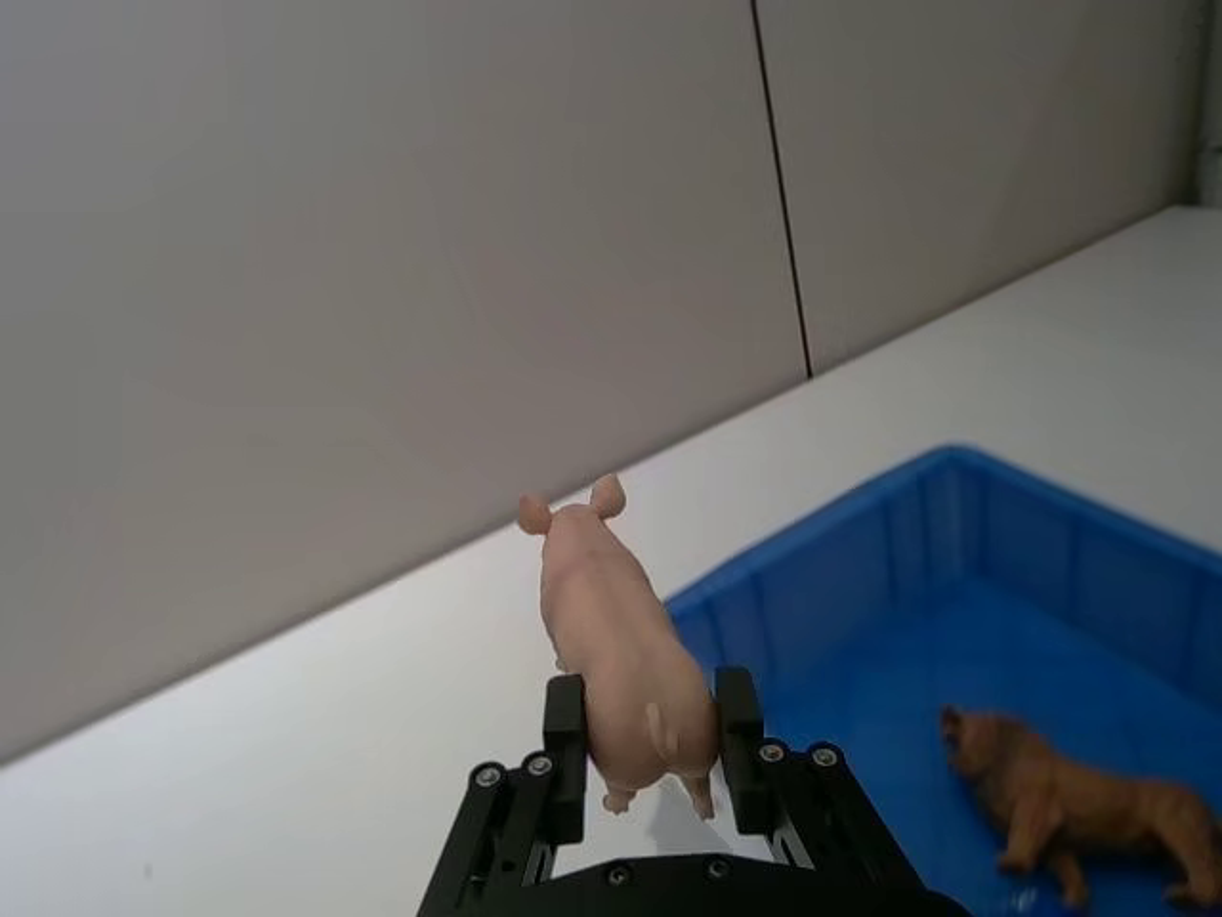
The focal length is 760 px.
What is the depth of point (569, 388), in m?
0.512
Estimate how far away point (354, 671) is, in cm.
41.1
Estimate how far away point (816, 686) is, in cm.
33.1
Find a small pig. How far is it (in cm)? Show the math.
Pixel: (652, 715)
Endpoints: (572, 672), (677, 637)
Apparent size = √((677 - 572)² + (672 - 637)²) = 111 px
Real size ≈ 2.6 cm
Distance from the camera = focal length × real size / apparent size = 760 × 2.6 / 111 = 17.8 cm
